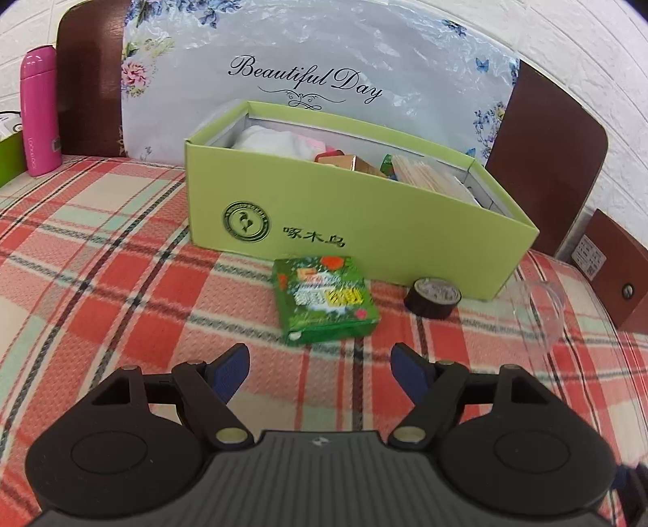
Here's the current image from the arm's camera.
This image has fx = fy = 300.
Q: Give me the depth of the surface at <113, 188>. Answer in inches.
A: 10.6 in, roughly.
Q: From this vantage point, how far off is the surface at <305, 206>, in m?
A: 0.200 m or so.
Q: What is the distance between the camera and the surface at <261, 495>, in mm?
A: Its depth is about 42 mm.
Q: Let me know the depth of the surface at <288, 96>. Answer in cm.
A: 29.5 cm or so.
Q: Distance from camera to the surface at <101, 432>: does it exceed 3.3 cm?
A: yes
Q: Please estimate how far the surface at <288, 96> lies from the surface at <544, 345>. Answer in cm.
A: It comes to 38.1 cm.
